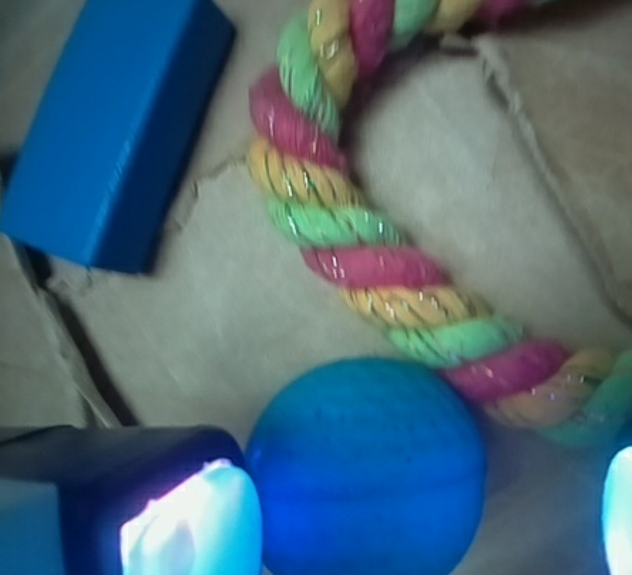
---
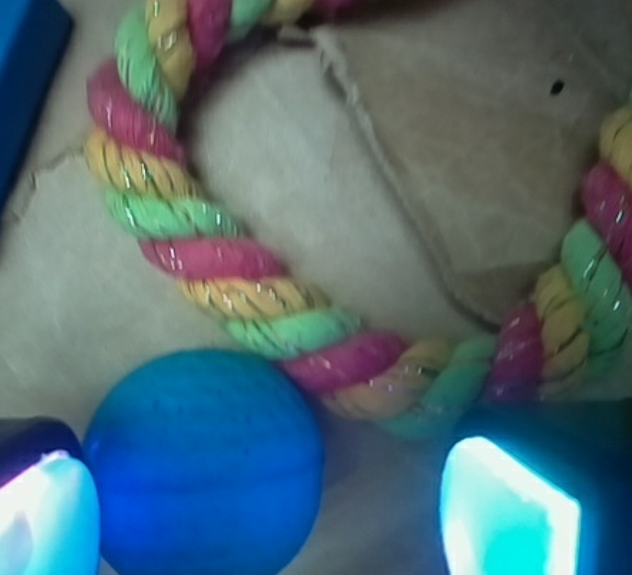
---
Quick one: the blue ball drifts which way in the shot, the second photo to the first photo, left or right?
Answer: right
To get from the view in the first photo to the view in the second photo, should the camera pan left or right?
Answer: right
